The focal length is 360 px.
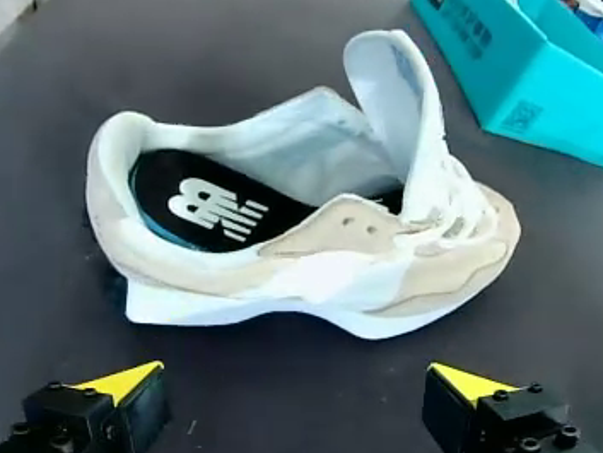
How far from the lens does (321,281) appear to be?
0.560 feet

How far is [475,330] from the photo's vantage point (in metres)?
0.246

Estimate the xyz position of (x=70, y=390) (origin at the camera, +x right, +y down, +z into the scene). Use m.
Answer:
(-0.057, 0.040, 0.069)

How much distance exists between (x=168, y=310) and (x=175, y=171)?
0.271ft

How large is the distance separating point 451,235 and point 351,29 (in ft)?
1.234

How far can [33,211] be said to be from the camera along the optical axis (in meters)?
0.230

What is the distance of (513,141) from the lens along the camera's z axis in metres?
0.384

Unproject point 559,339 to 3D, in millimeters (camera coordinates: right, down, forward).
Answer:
(236, 100, 254)

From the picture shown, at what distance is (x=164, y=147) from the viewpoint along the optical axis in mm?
173

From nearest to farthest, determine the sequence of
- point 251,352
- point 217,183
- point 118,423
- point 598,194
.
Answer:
point 118,423 → point 217,183 → point 251,352 → point 598,194

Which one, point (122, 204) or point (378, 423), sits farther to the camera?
point (378, 423)

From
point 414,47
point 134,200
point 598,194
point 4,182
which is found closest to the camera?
point 414,47

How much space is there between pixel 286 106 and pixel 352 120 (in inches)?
1.39

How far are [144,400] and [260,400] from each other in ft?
0.428

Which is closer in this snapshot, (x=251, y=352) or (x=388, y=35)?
(x=388, y=35)

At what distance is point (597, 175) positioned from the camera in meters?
0.404

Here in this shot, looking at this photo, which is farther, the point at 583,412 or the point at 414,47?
the point at 583,412

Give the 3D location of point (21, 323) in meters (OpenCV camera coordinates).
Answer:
(-0.194, 0.066, 0.187)

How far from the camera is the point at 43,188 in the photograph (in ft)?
0.793

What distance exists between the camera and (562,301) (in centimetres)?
27.5

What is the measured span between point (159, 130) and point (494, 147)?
0.357 meters

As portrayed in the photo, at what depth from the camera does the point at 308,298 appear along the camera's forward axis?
0.598ft

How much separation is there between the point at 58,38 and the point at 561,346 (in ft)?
2.205
